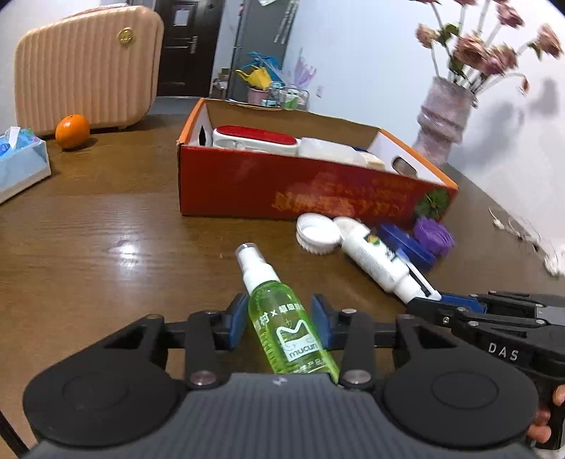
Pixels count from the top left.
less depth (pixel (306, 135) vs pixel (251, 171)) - pixel (251, 171)
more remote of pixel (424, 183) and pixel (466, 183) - pixel (466, 183)
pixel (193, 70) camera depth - 364 cm
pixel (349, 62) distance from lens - 132 cm
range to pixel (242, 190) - 23 cm
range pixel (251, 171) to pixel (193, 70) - 462 cm
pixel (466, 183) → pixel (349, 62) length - 117 cm
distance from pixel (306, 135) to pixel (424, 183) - 23 cm
